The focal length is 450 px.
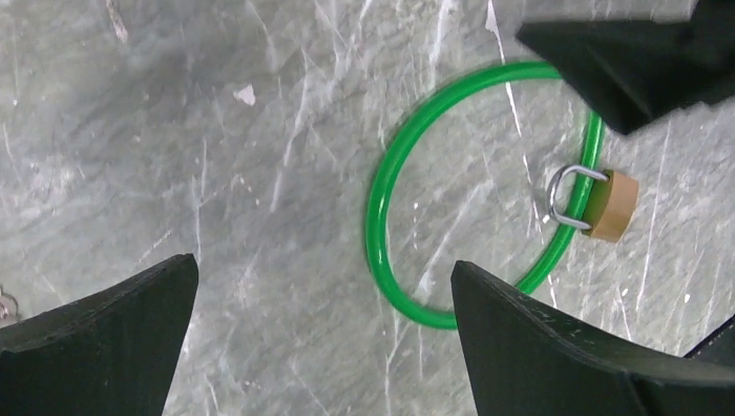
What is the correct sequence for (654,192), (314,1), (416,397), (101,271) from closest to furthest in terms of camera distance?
(101,271) → (314,1) → (416,397) → (654,192)

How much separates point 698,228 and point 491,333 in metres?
0.48

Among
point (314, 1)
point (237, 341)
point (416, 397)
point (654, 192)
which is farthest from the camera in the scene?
point (654, 192)

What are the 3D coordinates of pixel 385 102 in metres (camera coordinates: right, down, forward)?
(0.011, -0.068, 0.293)

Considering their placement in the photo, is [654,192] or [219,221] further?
[654,192]

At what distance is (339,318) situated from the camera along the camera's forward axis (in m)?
0.31

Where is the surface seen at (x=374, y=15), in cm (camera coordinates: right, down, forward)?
(0.4, -11.7, 27.7)

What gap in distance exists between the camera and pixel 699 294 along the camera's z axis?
0.51 meters

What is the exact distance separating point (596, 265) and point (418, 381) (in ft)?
0.66

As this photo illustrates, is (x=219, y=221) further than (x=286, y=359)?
No

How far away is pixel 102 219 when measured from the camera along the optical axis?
233mm

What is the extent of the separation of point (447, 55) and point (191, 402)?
27.9 centimetres

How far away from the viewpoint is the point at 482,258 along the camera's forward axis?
35.8cm

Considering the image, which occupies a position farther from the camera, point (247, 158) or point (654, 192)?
point (654, 192)

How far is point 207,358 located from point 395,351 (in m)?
0.14

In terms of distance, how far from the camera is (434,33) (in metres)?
0.30

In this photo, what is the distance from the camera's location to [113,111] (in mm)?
225

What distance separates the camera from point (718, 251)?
0.51 meters

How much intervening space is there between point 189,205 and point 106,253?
0.05m

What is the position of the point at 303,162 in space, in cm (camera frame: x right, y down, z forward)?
(-3.9, -2.8, 27.7)

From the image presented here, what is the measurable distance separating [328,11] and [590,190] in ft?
0.86

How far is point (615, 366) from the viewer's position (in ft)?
0.23

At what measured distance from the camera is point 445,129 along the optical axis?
0.32 meters
